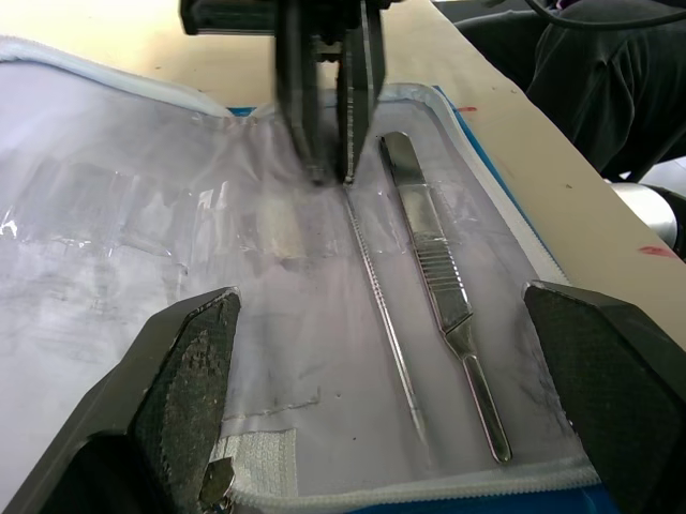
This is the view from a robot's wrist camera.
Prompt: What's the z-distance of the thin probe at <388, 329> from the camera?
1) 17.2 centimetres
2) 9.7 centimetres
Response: 2)

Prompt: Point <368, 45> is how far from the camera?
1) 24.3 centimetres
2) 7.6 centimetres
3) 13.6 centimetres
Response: 3)

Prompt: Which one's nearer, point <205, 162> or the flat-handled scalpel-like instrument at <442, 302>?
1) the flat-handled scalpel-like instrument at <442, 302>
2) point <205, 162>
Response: 1)

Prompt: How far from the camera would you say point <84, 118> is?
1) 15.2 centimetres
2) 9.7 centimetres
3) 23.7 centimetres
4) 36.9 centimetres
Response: 1)

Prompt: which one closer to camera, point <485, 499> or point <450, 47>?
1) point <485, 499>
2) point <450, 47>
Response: 1)

